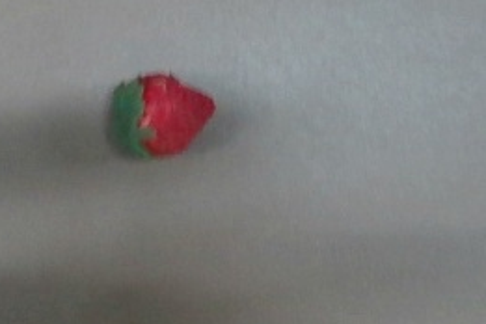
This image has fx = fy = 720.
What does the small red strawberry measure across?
34 mm

